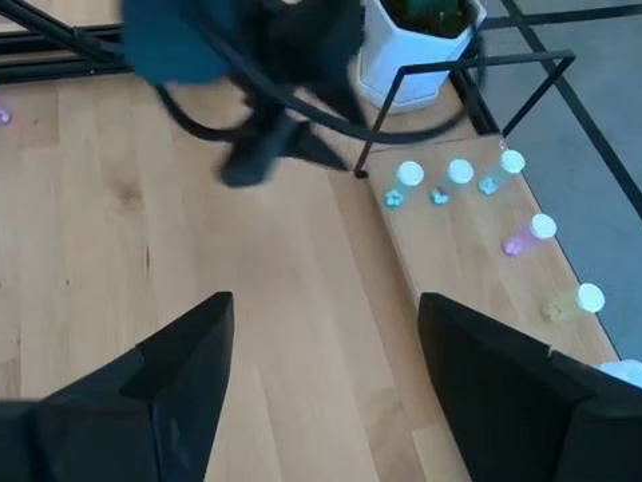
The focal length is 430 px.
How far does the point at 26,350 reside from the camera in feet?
1.380

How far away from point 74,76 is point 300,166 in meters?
0.338

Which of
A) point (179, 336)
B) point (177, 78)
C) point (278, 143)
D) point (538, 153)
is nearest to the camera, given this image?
point (179, 336)

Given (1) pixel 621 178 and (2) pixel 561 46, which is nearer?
(1) pixel 621 178

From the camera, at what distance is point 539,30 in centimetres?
215.7

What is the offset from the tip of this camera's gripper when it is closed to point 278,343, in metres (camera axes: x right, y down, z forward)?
(-0.048, 0.095, 0.364)

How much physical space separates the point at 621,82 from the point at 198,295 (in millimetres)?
2349

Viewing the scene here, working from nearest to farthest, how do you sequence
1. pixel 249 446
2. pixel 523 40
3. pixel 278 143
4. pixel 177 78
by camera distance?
pixel 177 78 → pixel 278 143 → pixel 249 446 → pixel 523 40

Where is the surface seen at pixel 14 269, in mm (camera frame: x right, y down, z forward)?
(-341, 32, 450)

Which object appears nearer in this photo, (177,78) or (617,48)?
(177,78)

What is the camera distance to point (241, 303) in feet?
1.587

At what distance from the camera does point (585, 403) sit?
6.0 centimetres

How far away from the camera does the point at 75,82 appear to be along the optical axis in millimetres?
563

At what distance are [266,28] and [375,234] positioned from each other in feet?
1.034

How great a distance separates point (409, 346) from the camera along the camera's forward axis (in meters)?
0.501

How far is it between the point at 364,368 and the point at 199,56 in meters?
0.366

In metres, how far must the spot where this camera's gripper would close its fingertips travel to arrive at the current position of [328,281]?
0.406

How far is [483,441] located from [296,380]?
0.401 m

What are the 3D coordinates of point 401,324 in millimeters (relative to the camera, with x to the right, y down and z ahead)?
(91, 96, 509)

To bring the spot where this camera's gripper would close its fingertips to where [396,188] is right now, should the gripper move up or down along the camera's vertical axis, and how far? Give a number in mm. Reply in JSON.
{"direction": "up", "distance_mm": 77}

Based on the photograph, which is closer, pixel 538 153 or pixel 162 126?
pixel 162 126

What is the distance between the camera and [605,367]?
44.0cm

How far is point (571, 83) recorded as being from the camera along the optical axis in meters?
2.032

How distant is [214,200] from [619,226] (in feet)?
5.727

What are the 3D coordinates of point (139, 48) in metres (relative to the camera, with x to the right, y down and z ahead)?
(-0.094, -0.100, 0.215)

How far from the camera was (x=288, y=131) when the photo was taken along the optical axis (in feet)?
1.020

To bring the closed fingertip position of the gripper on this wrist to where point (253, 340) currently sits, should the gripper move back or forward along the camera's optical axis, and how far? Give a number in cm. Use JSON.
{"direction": "forward", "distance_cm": 35.9}
